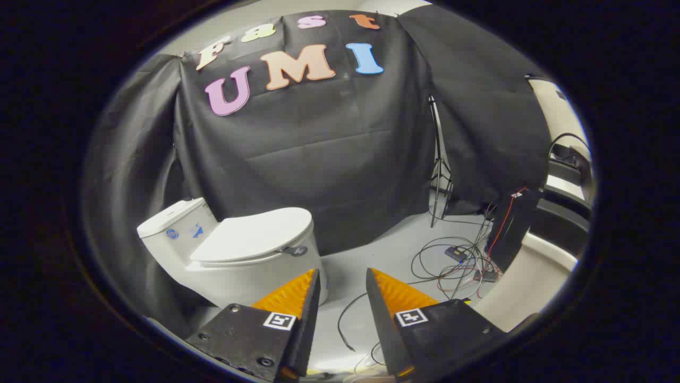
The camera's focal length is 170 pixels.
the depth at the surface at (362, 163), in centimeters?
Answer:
81.6
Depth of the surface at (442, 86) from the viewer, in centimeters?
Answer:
57.3
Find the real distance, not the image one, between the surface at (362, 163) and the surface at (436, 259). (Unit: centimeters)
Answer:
61.3
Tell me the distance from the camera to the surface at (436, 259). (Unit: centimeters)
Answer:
58.9
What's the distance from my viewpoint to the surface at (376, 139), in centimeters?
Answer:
78.5
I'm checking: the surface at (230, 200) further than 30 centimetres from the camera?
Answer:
yes
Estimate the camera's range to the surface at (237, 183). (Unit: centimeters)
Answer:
77.0
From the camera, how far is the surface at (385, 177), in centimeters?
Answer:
85.9
